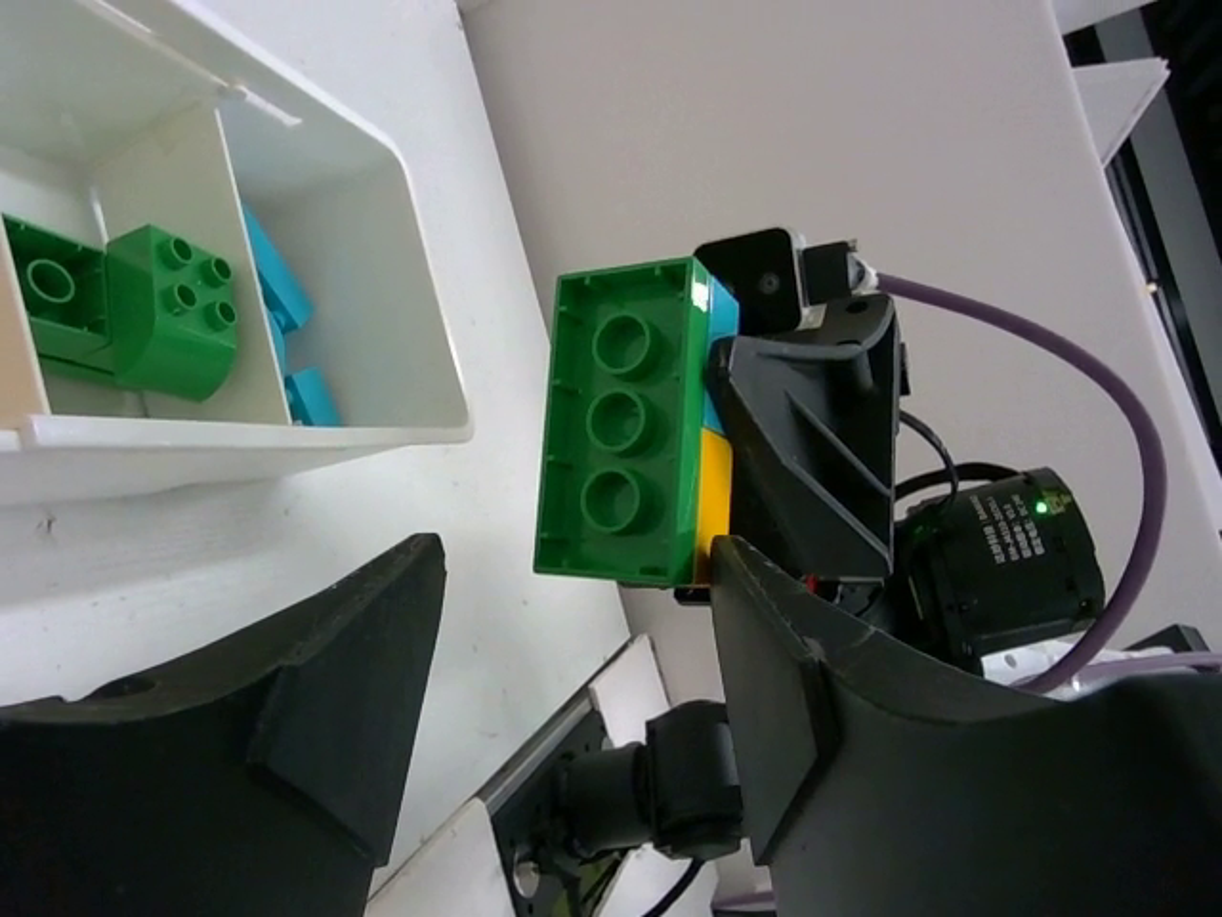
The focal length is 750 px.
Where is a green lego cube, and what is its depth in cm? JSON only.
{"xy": [631, 335], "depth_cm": 15.5}
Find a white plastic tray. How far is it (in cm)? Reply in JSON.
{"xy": [142, 119], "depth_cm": 25.8}
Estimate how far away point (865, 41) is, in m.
0.712
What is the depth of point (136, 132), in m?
0.263
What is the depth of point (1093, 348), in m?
0.667
